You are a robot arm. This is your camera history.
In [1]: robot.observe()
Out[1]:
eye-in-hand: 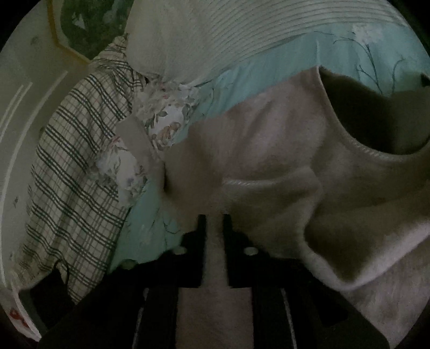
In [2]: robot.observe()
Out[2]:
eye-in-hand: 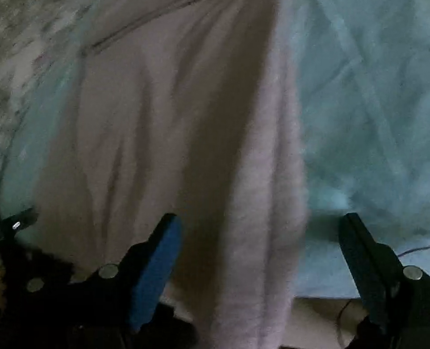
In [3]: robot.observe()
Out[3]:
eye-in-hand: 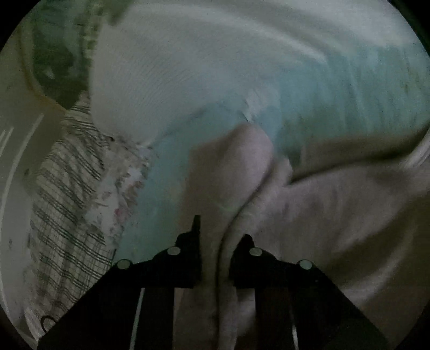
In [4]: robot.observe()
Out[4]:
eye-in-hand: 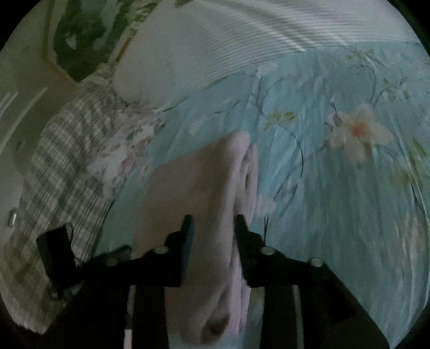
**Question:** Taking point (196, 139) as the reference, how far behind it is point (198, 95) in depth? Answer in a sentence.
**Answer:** Depth difference is 4.4 inches.

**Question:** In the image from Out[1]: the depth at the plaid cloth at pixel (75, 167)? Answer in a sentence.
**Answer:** It's about 15.4 inches away.

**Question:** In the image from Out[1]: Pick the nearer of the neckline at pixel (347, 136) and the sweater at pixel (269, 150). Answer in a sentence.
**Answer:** The neckline is nearer.

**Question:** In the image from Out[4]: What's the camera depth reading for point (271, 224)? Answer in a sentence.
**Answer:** The camera is 7.1 inches from point (271, 224).

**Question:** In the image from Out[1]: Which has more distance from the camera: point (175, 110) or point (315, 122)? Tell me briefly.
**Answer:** Farther: point (175, 110)

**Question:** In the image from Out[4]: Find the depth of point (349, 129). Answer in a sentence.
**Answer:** It's roughly 6.2 inches from the lens.

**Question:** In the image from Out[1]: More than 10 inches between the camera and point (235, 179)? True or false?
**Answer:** false

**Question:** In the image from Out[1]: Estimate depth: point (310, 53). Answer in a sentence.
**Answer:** It's about 6.3 inches away.

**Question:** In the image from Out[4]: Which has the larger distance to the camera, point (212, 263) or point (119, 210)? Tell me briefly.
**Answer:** Point (119, 210), by depth.

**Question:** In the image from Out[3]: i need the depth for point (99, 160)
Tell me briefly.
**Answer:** Maybe 24.4 inches.

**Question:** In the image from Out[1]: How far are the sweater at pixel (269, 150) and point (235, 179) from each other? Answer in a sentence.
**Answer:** That's roughly 2.0 inches.

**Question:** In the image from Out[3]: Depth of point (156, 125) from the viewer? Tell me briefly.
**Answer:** 17.7 inches.

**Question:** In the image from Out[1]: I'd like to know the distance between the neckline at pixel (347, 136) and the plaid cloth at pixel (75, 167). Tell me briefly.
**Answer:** 24.7 inches or so.

